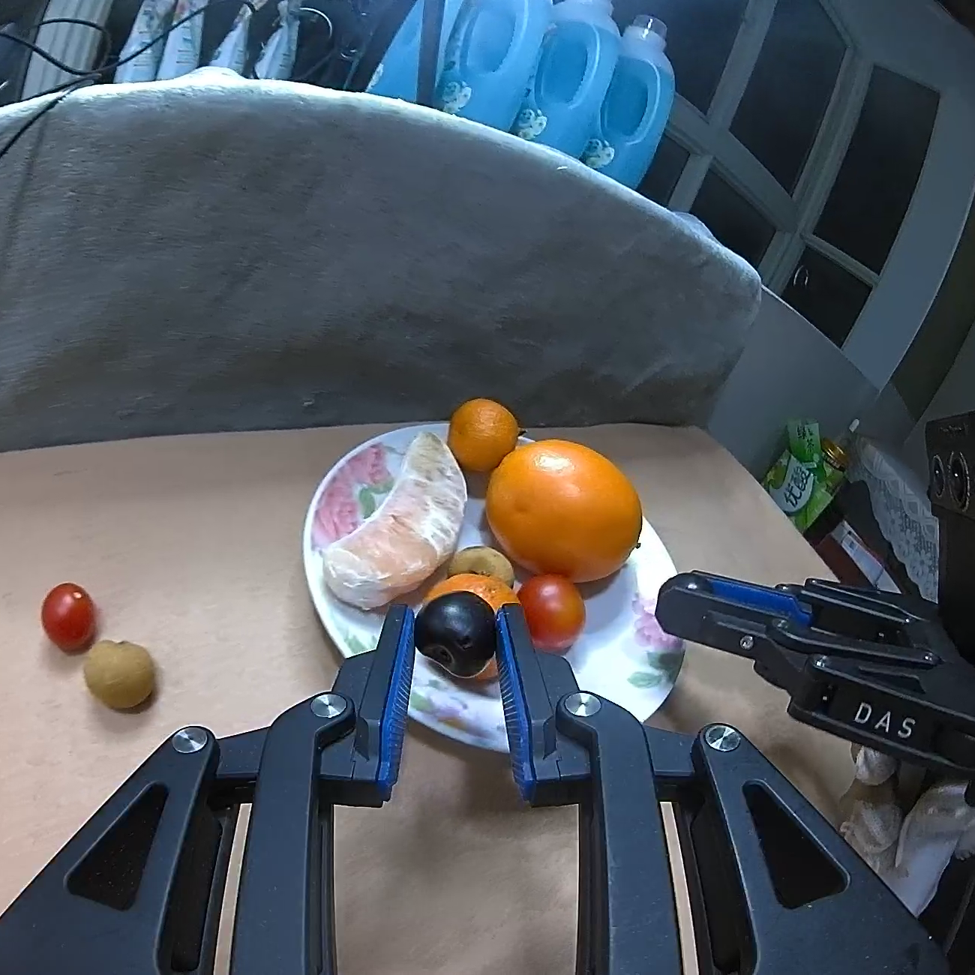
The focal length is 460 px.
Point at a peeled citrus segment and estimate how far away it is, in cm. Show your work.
Pixel: (400, 529)
Edges: (377, 509), (444, 563)
Size in pixels = sqrt((444 - 377)**2 + (563 - 509)**2) = 86 px
Actual size ~ 3.6 cm
Distance = focal length * actual size / size in pixels = 460 * 3.6 / 86 = 19.3 cm
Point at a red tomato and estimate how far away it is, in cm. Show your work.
Pixel: (552, 608)
Edges: (541, 575), (568, 648)
Size in pixels = sqrt((568 - 541)**2 + (648 - 575)**2) = 78 px
Actual size ~ 3.3 cm
Distance = focal length * actual size / size in pixels = 460 * 3.3 / 78 = 19.5 cm
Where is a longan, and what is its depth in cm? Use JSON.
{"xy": [118, 673], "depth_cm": 11.5}
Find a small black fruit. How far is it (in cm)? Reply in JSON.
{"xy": [456, 635], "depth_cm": 11.3}
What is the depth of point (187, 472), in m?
0.208
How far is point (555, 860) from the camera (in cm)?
12.7
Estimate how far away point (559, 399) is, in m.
0.332
